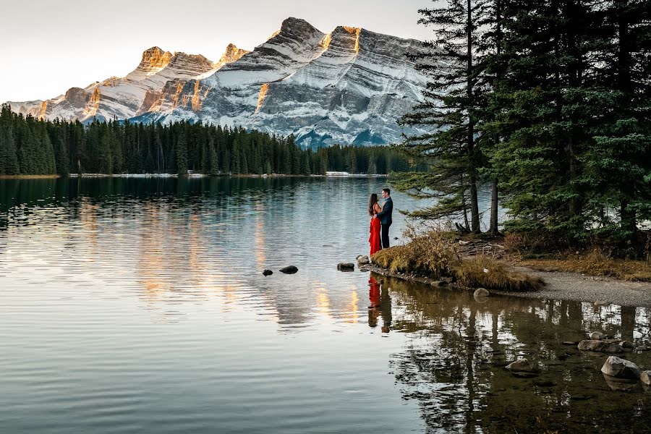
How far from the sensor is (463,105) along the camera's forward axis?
100ft

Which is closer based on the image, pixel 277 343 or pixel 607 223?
pixel 277 343

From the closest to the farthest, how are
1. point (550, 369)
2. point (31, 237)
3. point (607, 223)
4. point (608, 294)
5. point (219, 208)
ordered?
point (550, 369)
point (608, 294)
point (607, 223)
point (31, 237)
point (219, 208)

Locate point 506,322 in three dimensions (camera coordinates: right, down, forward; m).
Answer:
(4.52, 2.63, 16.06)

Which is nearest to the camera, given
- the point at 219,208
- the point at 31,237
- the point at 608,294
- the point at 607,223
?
the point at 608,294

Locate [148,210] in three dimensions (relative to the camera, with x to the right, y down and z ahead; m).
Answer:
(-16.21, -0.56, 59.00)

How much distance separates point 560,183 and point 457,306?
8675mm

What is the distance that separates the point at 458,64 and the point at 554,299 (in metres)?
16.7

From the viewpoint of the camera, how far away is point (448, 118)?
3048 cm

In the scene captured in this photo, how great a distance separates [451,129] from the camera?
99.6 ft

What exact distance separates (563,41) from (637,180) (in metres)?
6.89

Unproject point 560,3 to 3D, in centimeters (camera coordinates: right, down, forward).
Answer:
(906, -822, 2484)

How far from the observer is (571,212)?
23.4 meters

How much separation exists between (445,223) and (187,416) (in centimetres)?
2529

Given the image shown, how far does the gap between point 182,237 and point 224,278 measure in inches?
591

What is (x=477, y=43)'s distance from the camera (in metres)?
30.8

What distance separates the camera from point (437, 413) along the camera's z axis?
9695 millimetres

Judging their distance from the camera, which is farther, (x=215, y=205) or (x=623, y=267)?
(x=215, y=205)

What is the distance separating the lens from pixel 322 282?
23.0 m

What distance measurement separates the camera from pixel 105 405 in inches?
391

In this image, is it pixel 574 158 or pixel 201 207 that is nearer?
pixel 574 158

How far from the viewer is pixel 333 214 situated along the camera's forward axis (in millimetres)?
60500

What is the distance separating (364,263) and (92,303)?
12480 millimetres
